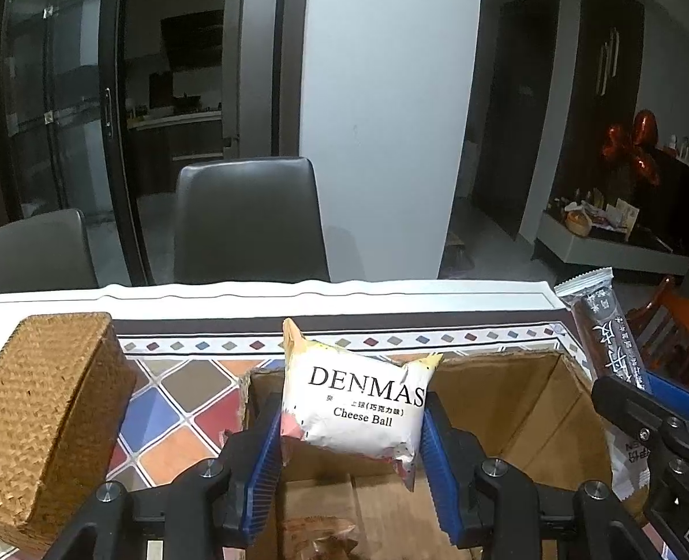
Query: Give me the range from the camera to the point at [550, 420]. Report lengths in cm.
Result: Somewhere near 23.4 centimetres.
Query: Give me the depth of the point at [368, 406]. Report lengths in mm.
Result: Close to 96 millimetres.
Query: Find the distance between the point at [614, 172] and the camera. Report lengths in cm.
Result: Approximately 196.4 centimetres.
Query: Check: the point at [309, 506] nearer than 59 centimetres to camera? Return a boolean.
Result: true
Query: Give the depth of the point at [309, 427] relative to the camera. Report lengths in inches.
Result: Close to 3.7 inches.
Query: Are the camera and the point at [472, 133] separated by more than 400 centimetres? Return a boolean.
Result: false
